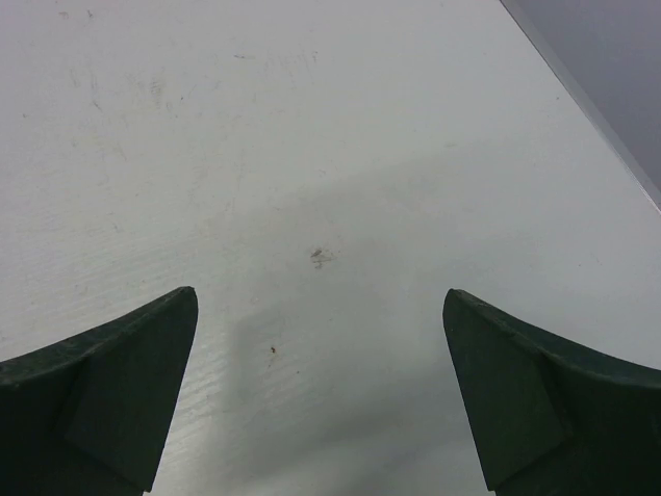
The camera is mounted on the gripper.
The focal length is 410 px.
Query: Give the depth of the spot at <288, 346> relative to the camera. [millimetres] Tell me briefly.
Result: From the lens, the spot at <288, 346> is about 192 mm away.
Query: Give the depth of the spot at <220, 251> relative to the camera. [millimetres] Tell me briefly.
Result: From the lens, the spot at <220, 251> is about 208 mm away.
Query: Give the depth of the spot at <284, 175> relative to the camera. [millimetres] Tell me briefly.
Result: From the lens, the spot at <284, 175> is about 225 mm away.
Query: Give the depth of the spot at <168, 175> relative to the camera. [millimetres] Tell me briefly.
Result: From the lens, the spot at <168, 175> is about 223 mm away.
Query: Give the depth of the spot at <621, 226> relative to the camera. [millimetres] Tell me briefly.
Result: From the lens, the spot at <621, 226> is about 221 mm away.
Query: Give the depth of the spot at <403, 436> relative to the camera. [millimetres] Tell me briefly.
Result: From the lens, the spot at <403, 436> is about 180 mm away.
